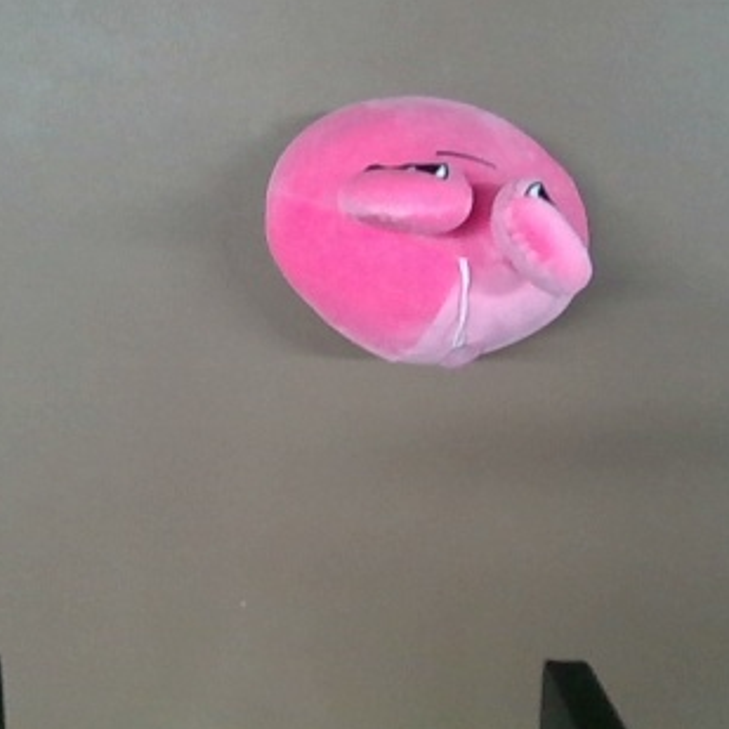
Could you tell me the width of the pink toy @ (430, 232) (cm)? No need to be exact.
Answer: Best guess: 17 centimetres.
How far off is the pink toy @ (430, 232) from whoever took this picture (cm)? No need to be exact.
Answer: Looks like 42 centimetres.
